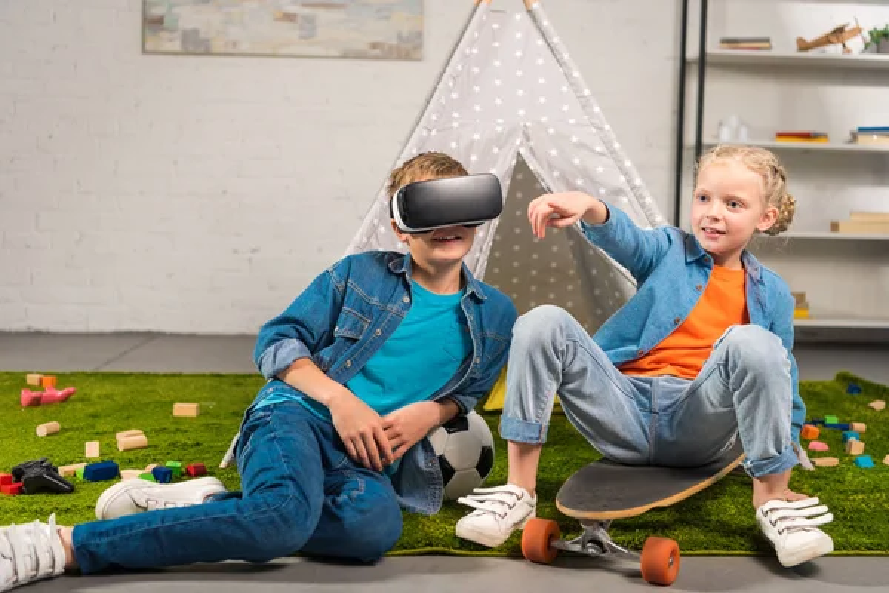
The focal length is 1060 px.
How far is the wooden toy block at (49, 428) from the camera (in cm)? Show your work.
Endpoints: (35, 432), (60, 425)
True size ≈ 7.0 cm
Apparent size = √((60 - 35)² + (432 - 425)²) = 26 px
Depth = focal length × true size / apparent size = 1060 × 7.0 / 26 = 285.4 cm
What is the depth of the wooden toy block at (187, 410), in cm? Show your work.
Endpoints: (172, 409), (198, 410)
True size ≈ 8.0 cm
Apparent size = √((198 - 172)² + (410 - 409)²) = 26 px
Depth = focal length × true size / apparent size = 1060 × 8.0 / 26 = 326.2 cm
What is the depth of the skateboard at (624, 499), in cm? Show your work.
Endpoints: (521, 553), (741, 449)
True size ≈ 42.5 cm
Apparent size = √((741 - 521)² + (553 - 449)²) = 243 px
Depth = focal length × true size / apparent size = 1060 × 42.5 / 243 = 185.4 cm
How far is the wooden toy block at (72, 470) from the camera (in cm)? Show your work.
Endpoints: (58, 469), (86, 464)
True size ≈ 6.7 cm
Apparent size = √((86 - 58)² + (469 - 464)²) = 28 px
Depth = focal length × true size / apparent size = 1060 × 6.7 / 28 = 253.6 cm
